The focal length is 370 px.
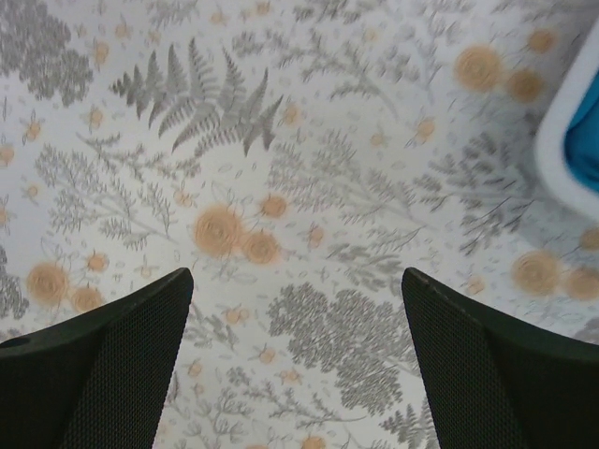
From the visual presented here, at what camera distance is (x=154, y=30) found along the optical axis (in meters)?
0.33

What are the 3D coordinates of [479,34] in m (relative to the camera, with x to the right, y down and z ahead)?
(0.152, -0.165, 0.308)

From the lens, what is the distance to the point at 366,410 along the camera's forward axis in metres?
0.33

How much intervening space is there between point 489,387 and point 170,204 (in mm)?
303

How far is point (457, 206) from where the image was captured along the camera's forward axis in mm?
316

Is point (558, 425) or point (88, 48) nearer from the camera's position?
point (558, 425)

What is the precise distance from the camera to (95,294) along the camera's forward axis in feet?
1.12

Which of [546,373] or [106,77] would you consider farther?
[106,77]

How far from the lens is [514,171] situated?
31.1cm

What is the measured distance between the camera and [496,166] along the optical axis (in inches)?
12.30

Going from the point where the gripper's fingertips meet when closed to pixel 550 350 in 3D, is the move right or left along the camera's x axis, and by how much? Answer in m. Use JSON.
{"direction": "right", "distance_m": 0.049}

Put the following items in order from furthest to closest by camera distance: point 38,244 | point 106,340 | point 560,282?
point 38,244
point 560,282
point 106,340

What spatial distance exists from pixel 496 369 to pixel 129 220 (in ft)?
1.07

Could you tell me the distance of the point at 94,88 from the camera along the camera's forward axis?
1.089ft

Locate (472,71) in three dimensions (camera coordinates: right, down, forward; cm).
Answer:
(14.7, -13.4, 31.0)

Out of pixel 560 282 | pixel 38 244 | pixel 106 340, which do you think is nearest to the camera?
pixel 106 340

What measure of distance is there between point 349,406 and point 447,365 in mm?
258

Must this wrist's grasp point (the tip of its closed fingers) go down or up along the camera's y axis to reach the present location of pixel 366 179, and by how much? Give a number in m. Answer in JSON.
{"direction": "up", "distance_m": 0.062}

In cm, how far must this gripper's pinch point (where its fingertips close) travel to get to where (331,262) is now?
17.9

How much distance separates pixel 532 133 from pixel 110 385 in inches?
13.77

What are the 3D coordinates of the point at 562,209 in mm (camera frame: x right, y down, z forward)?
(224, -17, 310)

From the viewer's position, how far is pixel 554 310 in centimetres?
31.5

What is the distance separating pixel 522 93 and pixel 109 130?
0.36m

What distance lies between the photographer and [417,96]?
0.31 metres

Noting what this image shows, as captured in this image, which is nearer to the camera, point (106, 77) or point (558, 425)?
point (558, 425)

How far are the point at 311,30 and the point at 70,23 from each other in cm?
21.9

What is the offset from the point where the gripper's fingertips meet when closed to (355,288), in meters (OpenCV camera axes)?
(0.050, 0.034, 0.176)
